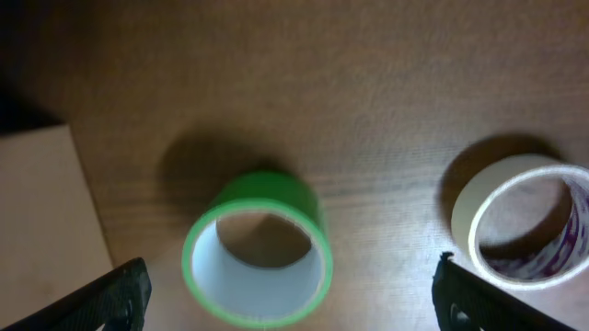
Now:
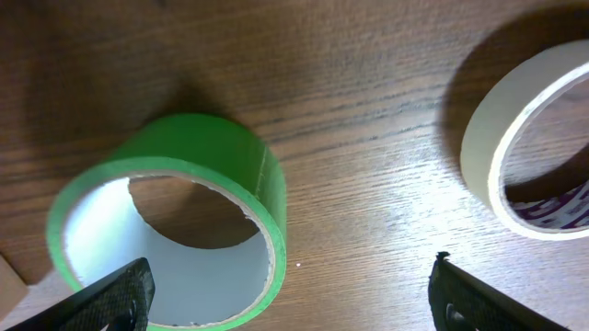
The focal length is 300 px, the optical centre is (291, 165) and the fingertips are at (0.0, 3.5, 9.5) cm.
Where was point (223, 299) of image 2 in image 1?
[277, 303]
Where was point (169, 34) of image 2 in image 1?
[269, 123]
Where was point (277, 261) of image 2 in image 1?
[326, 273]
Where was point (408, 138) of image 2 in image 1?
[415, 204]
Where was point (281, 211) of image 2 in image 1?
[328, 238]
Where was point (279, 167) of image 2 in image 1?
[325, 214]
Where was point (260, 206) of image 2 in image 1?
[317, 229]
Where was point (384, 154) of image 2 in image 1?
[398, 214]
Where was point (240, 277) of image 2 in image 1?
[289, 289]
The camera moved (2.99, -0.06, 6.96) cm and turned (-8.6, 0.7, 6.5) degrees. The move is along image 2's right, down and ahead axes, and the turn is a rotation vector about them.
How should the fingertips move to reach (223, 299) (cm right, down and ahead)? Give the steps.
Match in image 1: (277, 303)
Lens distortion: small
Without the rotation = (277, 303) rotated by (8.6, -0.7, -6.5) degrees = (287, 253)
Disparity in x = 287 - 223 = 64 px
Pixels from centre = 287 - 291 = -4 px
Depth = (focal length * move right - pixels from centre * move ahead) / disparity = (300 * 2.99 - (-4) * 6.96) / 64 = (897 - (-27.84)) / 64 = 924.84 / 64 = 14.5 cm
Right of the camera = (x - centre x) * depth / focal length = (223 - 291) * 14.5 / 300 = -3.3 cm
Down from the camera = (y - centre y) * depth / focal length = (299 - 165) * 14.5 / 300 = 6.5 cm
Offset = (right, down, depth) - fingertips = (-3.3, 6.5, 14.5) - (0.0, 3.5, 9.5) = (-3.3, 3.0, 5.0) cm
Between the fingers? no
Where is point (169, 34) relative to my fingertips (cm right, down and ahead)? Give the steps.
Match in image 1: (269, 123)
Lens distortion: small
Without the rotation = (269, 123) rotated by (8.6, -0.7, -6.5) degrees = (257, 79)
Disparity in x = 257 - 169 = 88 px
Pixels from centre = 257 - 291 = -34 px
Depth = (focal length * move right - pixels from centre * move ahead) / disparity = (300 * 2.99 - (-34) * 6.96) / 88 = (897 - (-236.64)) / 88 = 1133.64 / 88 = 12.9 cm
Right of the camera = (x - centre x) * depth / focal length = (169 - 291) * 12.9 / 300 = -5.2 cm
Down from the camera = (y - centre y) * depth / focal length = (34 - 165) * 12.9 / 300 = -5.6 cm
Offset = (right, down, depth) - fingertips = (-5.2, -5.6, 12.9) - (0.0, 3.5, 9.5) = (-5.2, -9.1, 3.4) cm
Between the fingers? no
